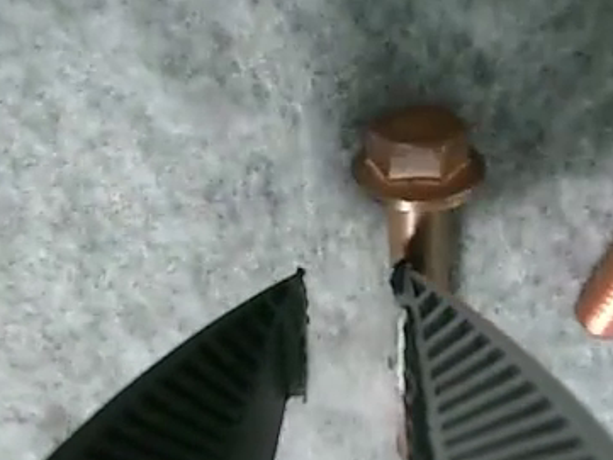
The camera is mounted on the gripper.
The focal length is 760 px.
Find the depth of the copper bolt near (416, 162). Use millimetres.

120 millimetres, roughly.

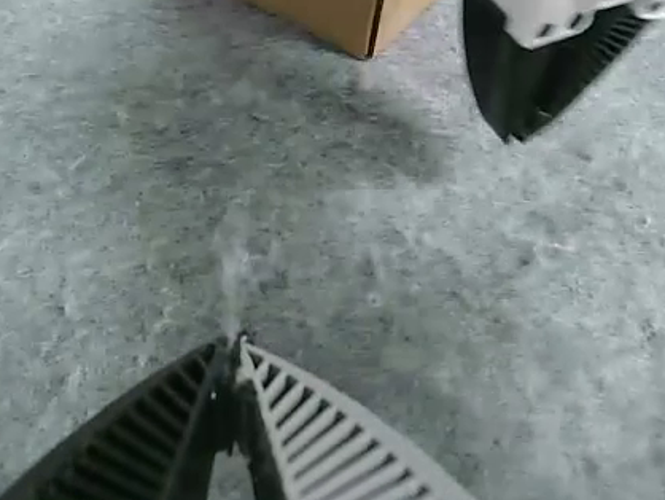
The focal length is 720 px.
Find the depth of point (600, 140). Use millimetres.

311 millimetres, roughly.

